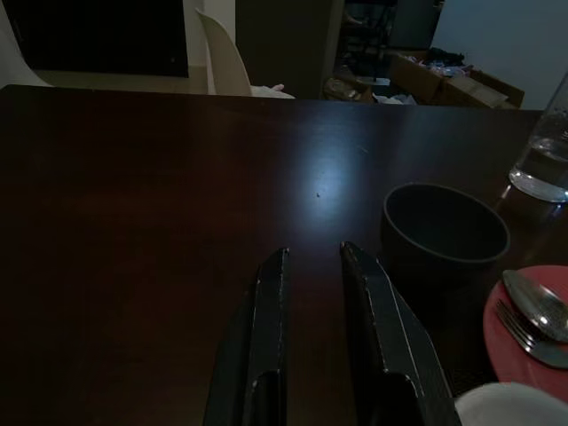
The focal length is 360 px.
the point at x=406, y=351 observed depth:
2.7 in.
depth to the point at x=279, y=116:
22.2 in.
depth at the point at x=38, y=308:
10.1 in.
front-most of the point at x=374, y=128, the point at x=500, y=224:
The point at x=500, y=224.
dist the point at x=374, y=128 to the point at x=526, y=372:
15.8 in.
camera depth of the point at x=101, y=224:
13.0 in.
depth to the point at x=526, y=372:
9.5 in.
